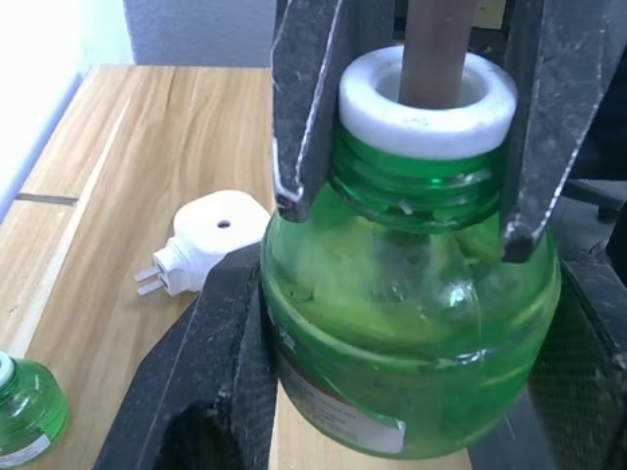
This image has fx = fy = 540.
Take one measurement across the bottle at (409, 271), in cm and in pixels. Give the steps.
Actual size ≈ 5.6 cm
Edges: (371, 52), (442, 454)
Apparent size = √((442 - 371)² + (454 - 52)²) = 408 px
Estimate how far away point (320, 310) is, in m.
0.066
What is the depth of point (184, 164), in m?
0.432
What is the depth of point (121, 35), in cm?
70.0
